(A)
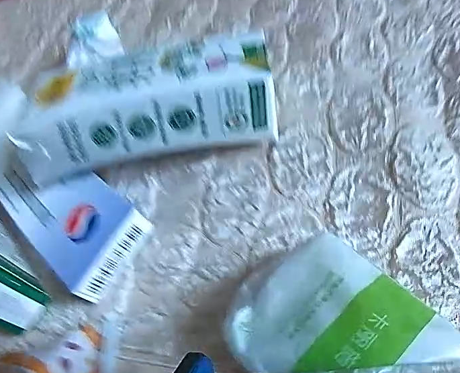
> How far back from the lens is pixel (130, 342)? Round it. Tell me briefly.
The camera is 14 cm from pixel (130, 342).
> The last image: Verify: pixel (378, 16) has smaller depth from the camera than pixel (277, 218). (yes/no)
No.
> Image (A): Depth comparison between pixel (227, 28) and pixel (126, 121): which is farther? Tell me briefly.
Pixel (227, 28), by depth.
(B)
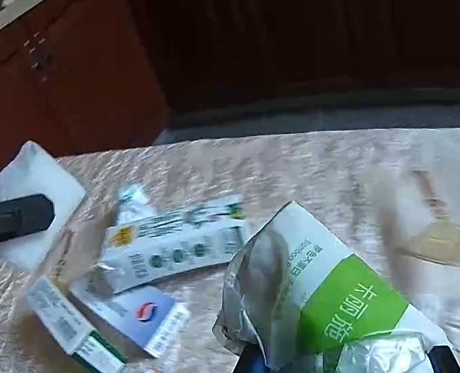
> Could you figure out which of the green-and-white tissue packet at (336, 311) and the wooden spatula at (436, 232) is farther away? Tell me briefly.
It's the wooden spatula.
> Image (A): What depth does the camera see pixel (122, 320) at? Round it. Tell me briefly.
Somewhere near 15 cm.
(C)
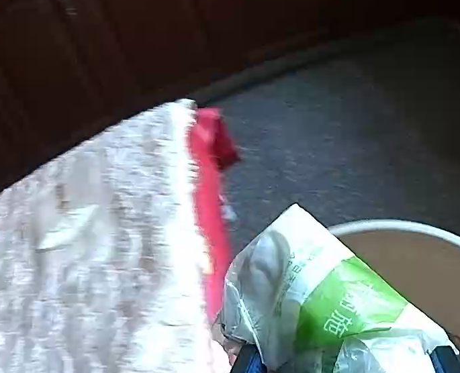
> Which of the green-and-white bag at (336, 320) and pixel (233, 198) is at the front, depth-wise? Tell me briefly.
The green-and-white bag at (336, 320) is closer to the camera.
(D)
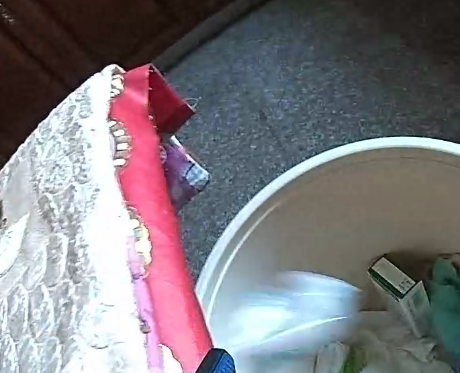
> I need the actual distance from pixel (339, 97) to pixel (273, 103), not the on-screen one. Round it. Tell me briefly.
Best guess: 17 cm.
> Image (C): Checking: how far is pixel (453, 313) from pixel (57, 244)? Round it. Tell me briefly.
~38 cm
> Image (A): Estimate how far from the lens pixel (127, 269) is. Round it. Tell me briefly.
Roughly 16 cm from the viewpoint.
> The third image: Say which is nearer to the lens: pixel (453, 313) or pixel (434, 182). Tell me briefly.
Pixel (453, 313), by the look of it.
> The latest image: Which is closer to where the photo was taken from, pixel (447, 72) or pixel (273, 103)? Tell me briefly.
Pixel (447, 72), by the look of it.
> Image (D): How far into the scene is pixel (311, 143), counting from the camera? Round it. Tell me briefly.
89 cm or so.
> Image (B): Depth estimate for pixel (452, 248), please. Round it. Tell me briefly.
25 cm or so.
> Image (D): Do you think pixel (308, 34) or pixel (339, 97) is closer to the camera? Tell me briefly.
Closer: pixel (339, 97)
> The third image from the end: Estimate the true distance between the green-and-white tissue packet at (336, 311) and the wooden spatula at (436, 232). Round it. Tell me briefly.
Straight line: 19 cm.
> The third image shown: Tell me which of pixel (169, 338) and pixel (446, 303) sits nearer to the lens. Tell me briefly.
Pixel (169, 338) sits closer.
